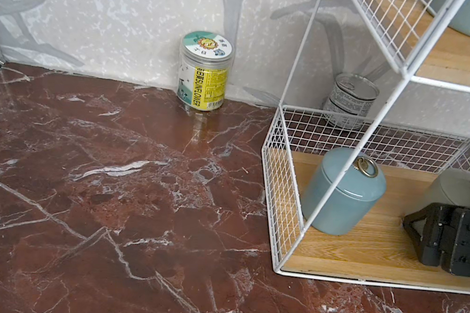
Edge to edge, the white jar located at x=208, y=52 spans 0.07 m.
From the lens, the white jar located at x=208, y=52 is about 0.47 m away.
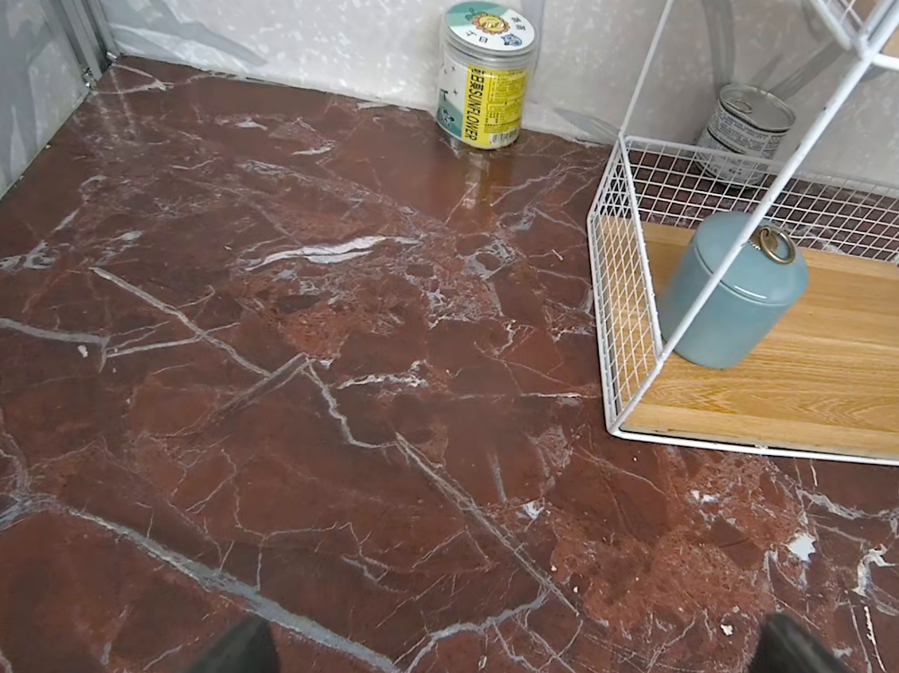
Edge to edge, the metal can located at x=752, y=119 spans 0.07 m.
From the lens, the white jar located at x=486, y=33 is about 0.44 m away.
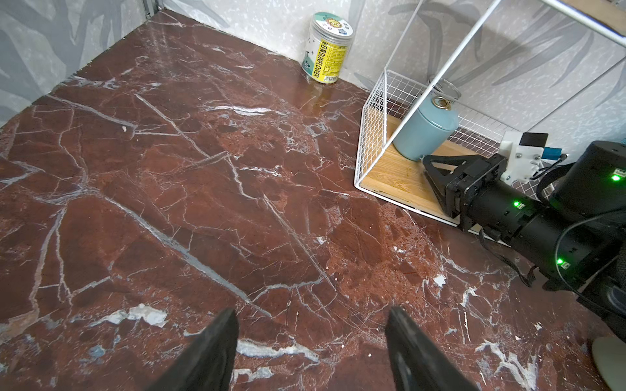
Edge to edge, the small blue canister spans 0.06 m.
From the lens, the small blue canister is about 0.33 m away.
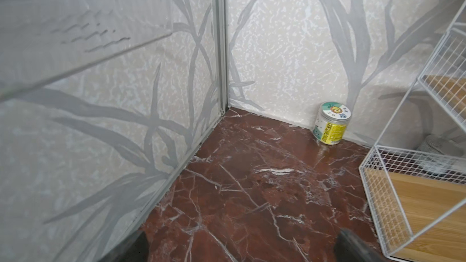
Edge to edge, the beige canister spans 0.08 m.
From the lens, the beige canister is about 0.52 m away.
